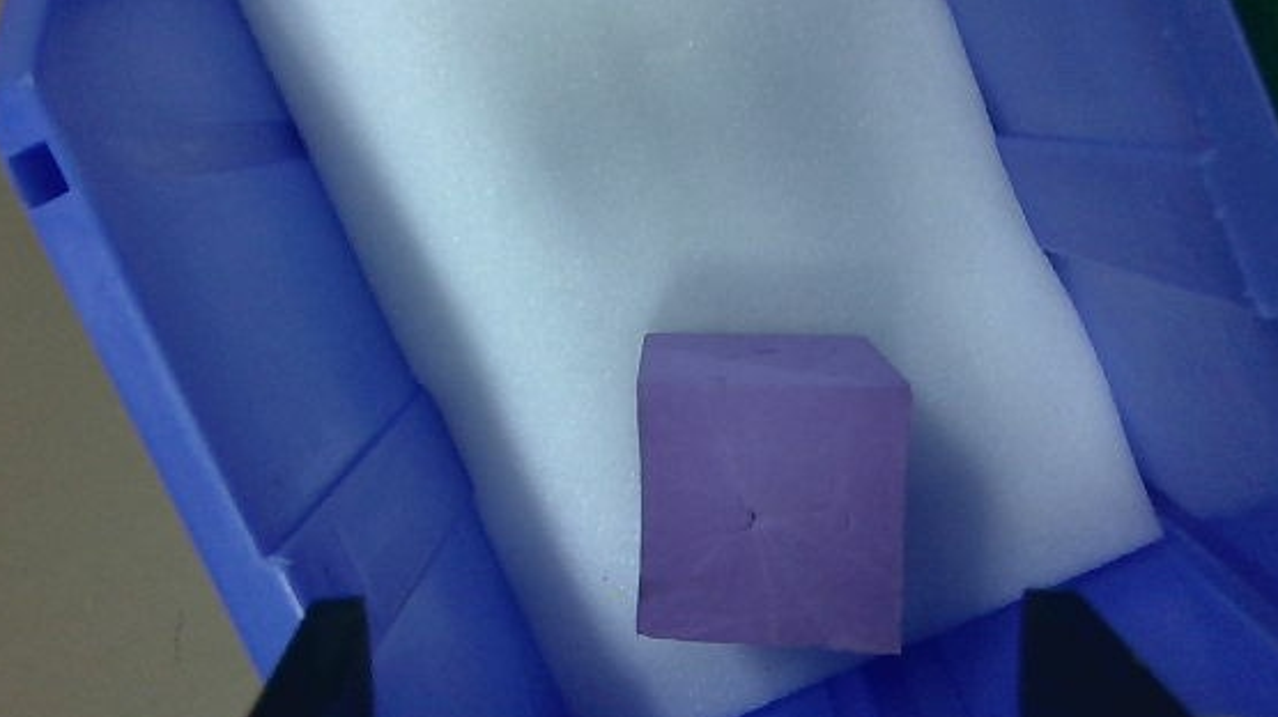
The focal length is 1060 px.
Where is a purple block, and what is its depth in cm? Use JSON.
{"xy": [773, 437], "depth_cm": 23.1}
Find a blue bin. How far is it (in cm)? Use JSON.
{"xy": [141, 127], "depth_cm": 21.8}
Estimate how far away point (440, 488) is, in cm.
27.8
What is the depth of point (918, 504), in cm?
29.1
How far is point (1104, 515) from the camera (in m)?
0.29
